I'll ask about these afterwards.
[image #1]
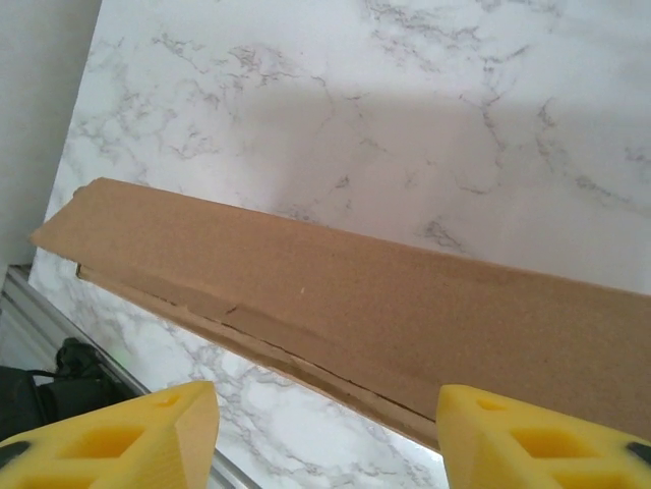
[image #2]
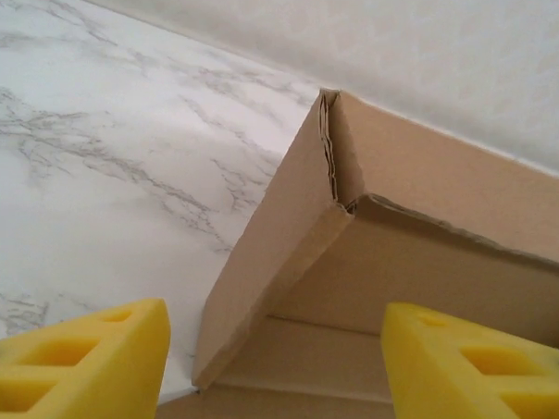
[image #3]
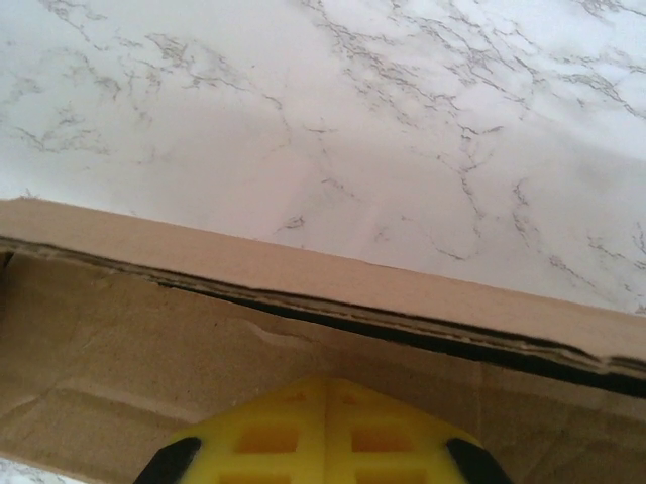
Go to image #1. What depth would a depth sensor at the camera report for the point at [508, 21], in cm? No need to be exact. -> 28
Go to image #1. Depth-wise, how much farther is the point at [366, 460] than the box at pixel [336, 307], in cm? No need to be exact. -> 15
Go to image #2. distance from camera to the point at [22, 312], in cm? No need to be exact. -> 19
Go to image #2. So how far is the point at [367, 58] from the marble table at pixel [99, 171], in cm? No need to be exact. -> 36
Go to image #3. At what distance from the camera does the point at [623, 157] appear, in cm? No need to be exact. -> 27
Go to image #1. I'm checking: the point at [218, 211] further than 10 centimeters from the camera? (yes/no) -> yes
